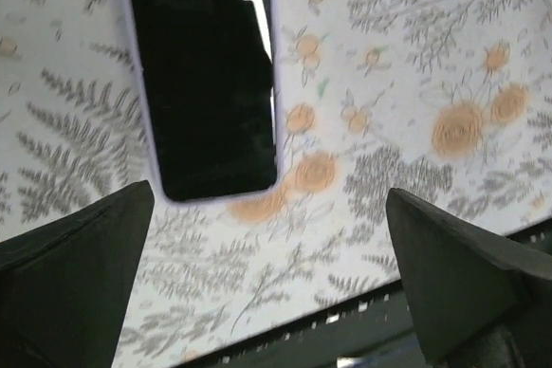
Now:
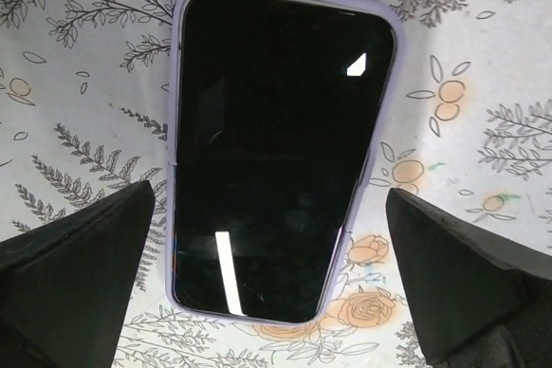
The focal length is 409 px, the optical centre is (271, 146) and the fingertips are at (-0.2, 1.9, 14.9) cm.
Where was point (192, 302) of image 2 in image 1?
[180, 195]
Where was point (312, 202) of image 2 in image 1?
[247, 82]
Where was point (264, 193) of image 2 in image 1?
[211, 80]
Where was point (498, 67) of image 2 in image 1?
out of view
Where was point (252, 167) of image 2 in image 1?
[198, 59]
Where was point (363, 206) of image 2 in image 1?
[284, 81]
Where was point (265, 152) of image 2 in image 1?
[203, 45]
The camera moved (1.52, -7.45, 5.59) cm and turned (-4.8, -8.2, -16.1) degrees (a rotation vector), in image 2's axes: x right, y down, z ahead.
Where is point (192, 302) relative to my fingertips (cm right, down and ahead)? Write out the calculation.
Same point in image 1: (180, 195)
Lens distortion: small
Corrected for the turn = (180, 195) rotated by (4.8, 8.2, 16.1) degrees = (235, 142)
Shift in y = 142 - 302 = -160 px
Pixels from centre = 142 - 146 = -4 px
Depth = (focal length · move down - pixels from centre · move ahead) / shift = (409 · (-7.45) - (-4) · 5.59) / (-160) = (-3047.05 - (-22.36)) / (-160) = -3024.69 / (-160) = 18.9 cm
Right of the camera = (x - centre x) · depth / focal length = (192 - 271) · 18.9 / 409 = -3.7 cm
Down from the camera = (y - centre y) · depth / focal length = (302 - 146) · 18.9 / 409 = 7.2 cm
From the fingertips = (right, down, depth) - fingertips = (-3.7, 7.2, 18.9) - (-0.2, 1.9, 14.9) = (-3.5, 5.3, 4.0) cm
Between the fingers? no
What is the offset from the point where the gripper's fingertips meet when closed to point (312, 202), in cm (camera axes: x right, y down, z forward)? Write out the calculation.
Same point in image 1: (247, 82)
Lens distortion: small
Corrected for the turn = (247, 82) rotated by (4.8, 8.2, 16.1) degrees = (329, 50)
Shift in y = 50 - 202 = -152 px
Pixels from centre = 50 - 146 = -96 px
Depth = (focal length · move down - pixels from centre · move ahead) / shift = (409 · (-7.45) - (-96) · 5.59) / (-152) = (-3047.05 - (-536.64)) / (-152) = -2510.41 / (-152) = 16.5 cm
Right of the camera = (x - centre x) · depth / focal length = (312 - 271) · 16.5 / 409 = 1.7 cm
Down from the camera = (y - centre y) · depth / focal length = (202 - 146) · 16.5 / 409 = 2.3 cm
From the fingertips = (right, down, depth) - fingertips = (1.7, 2.3, 16.5) - (-0.2, 1.9, 14.9) = (1.9, 0.4, 1.6) cm
Between the fingers? maybe
